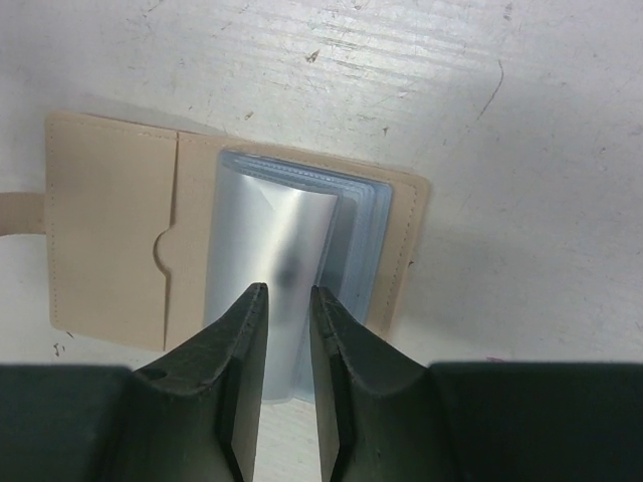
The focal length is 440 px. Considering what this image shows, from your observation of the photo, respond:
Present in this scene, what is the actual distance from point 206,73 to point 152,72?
25 millimetres

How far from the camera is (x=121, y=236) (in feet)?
0.673

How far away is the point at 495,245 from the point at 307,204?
7.2 cm

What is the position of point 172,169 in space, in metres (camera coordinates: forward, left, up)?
(0.188, 0.066, 0.032)

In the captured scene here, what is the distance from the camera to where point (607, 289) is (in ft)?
0.530

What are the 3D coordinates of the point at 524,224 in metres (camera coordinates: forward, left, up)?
(0.162, -0.073, 0.006)

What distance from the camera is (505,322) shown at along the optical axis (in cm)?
17.4

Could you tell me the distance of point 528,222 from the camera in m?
0.161

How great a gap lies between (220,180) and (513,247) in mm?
118

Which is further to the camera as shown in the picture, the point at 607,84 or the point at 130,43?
the point at 130,43

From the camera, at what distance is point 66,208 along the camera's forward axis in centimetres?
20.8

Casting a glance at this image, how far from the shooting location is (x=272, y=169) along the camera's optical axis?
6.92 inches

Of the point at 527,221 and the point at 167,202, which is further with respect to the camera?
the point at 167,202

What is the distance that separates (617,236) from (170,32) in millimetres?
184

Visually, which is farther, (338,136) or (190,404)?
(338,136)

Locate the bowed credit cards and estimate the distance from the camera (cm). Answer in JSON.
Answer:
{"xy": [275, 231], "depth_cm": 17.9}

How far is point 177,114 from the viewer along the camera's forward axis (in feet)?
0.593

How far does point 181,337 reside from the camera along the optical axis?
0.214 meters
